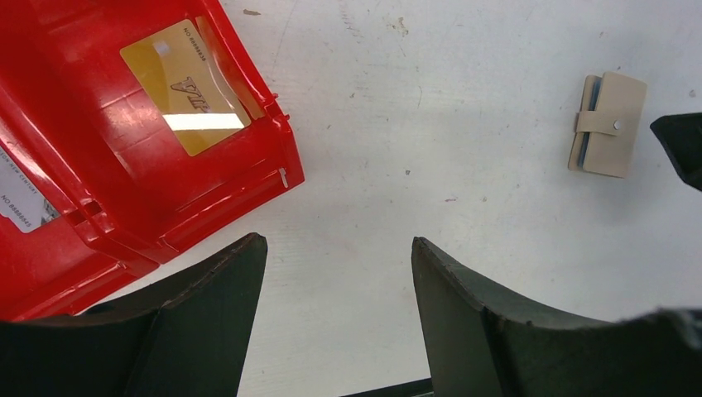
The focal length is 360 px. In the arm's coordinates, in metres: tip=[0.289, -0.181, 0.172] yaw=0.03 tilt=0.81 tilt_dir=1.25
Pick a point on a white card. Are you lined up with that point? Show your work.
White card: pixel (21, 202)
Going straight down, the gripper lands at: (280, 197)
Error right in the picture ≈ -0.179 m
Error up in the picture ≈ 0.003 m
Picture right, in the arm's axes = (cos(yaw), sin(yaw)) = (cos(0.03), sin(0.03)) = (1.000, 0.030)
Picture up, in the arm's axes = (-sin(yaw), cos(yaw)) = (-0.030, 1.000)
Move = error right · picture right + error up · picture up = -0.179 · (1.000, 0.030) + 0.003 · (-0.030, 1.000) = (-0.179, -0.002) m
Goal = tip + move = (0.289, -0.181) + (-0.179, -0.002) = (0.110, -0.183) m
Distance to move = √((-0.179)² + (-0.002)²) = 0.179 m
Lined up (within 0.02 m)? 0.179 ≥ 0.02, so no
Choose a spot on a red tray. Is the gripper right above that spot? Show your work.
Red tray: pixel (124, 190)
Going straight down, the gripper lands at: (280, 197)
Error right in the picture ≈ -0.109 m
Error up in the picture ≈ 0.012 m
Picture right, in the arm's axes = (cos(yaw), sin(yaw)) = (cos(0.03), sin(0.03)) = (1.000, 0.030)
Picture up, in the arm's axes = (-sin(yaw), cos(yaw)) = (-0.030, 1.000)
Move = error right · picture right + error up · picture up = -0.109 · (1.000, 0.030) + 0.012 · (-0.030, 1.000) = (-0.109, 0.009) m
Goal = tip + move = (0.289, -0.181) + (-0.109, 0.009) = (0.180, -0.172) m
Distance to move = √((-0.109)² + 0.009²) = 0.109 m
Lined up (within 0.02 m)? 0.109 ≥ 0.02, so no
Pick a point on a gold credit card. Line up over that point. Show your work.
Gold credit card: pixel (184, 87)
Going straight down, the gripper lands at: (280, 197)
Error right in the picture ≈ -0.069 m
Error up in the picture ≈ 0.086 m
Picture right, in the arm's axes = (cos(yaw), sin(yaw)) = (cos(0.03), sin(0.03)) = (1.000, 0.030)
Picture up, in the arm's axes = (-sin(yaw), cos(yaw)) = (-0.030, 1.000)
Move = error right · picture right + error up · picture up = -0.069 · (1.000, 0.030) + 0.086 · (-0.030, 1.000) = (-0.072, 0.084) m
Goal = tip + move = (0.289, -0.181) + (-0.072, 0.084) = (0.217, -0.097) m
Distance to move = √((-0.072)² + 0.084²) = 0.111 m
Lined up to begin with (within 0.02 m)? 0.111 ≥ 0.02, so no
